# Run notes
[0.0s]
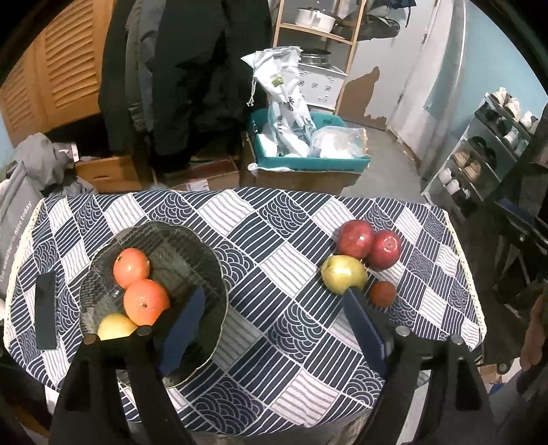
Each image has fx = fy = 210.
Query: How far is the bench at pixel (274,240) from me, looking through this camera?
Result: 0.35 metres
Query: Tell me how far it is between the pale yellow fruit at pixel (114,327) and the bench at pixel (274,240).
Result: 0.28 metres
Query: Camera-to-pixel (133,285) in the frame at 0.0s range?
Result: 0.23 metres
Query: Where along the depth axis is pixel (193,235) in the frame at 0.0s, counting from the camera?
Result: 0.28 metres
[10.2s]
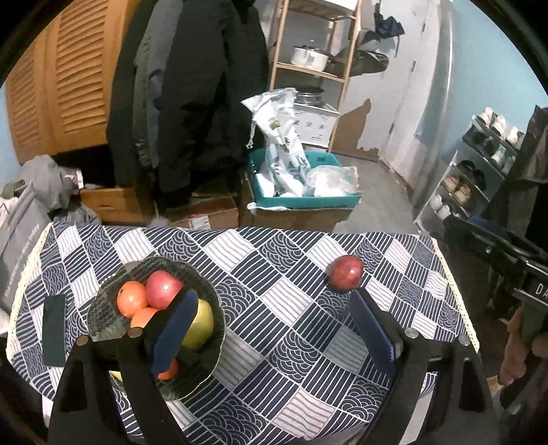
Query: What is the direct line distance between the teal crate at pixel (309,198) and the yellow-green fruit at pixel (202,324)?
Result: 0.46 metres
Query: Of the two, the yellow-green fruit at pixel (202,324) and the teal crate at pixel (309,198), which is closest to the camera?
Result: The yellow-green fruit
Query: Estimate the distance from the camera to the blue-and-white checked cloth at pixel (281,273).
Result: 0.39 metres
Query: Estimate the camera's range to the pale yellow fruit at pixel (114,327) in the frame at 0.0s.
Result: 0.18 metres
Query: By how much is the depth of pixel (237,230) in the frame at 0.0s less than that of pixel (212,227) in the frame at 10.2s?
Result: 0.44 metres
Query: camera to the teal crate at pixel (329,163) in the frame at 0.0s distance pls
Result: 0.57 metres
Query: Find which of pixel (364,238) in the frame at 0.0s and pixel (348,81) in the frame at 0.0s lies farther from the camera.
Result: Pixel (348,81) in the frame at 0.0s
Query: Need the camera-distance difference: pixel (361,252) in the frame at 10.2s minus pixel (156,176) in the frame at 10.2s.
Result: -0.14 metres
